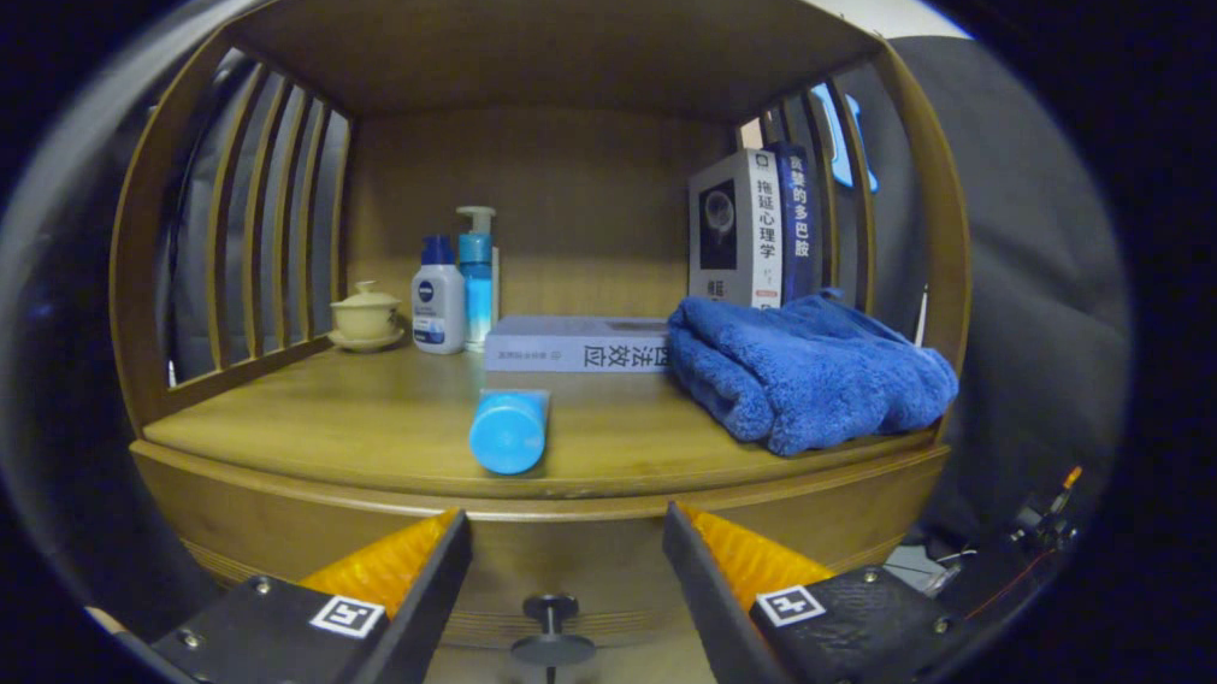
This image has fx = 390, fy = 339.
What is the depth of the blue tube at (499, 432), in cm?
16.2
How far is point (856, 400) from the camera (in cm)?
16.1
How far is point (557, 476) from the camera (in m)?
0.17
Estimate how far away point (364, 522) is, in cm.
14.0
